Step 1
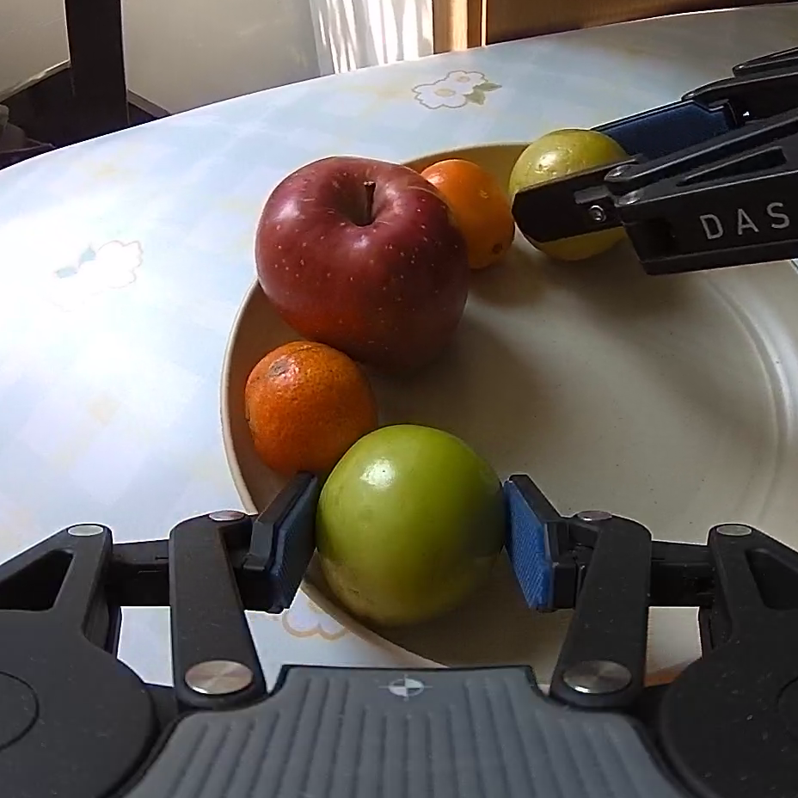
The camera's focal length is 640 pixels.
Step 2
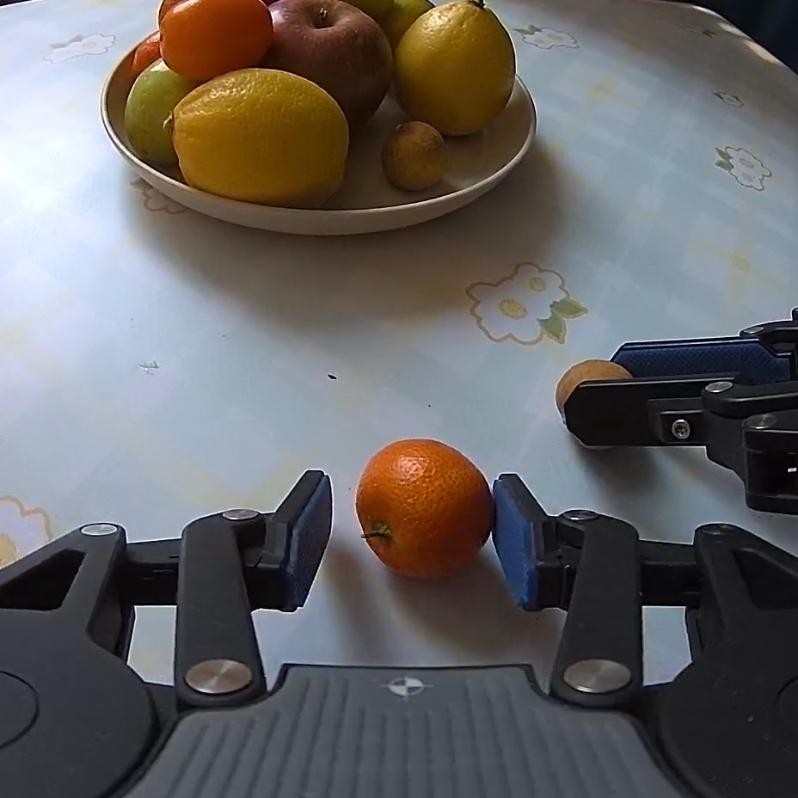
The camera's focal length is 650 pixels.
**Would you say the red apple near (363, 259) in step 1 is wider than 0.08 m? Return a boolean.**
false

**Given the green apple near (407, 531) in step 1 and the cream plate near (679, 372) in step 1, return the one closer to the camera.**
green apple

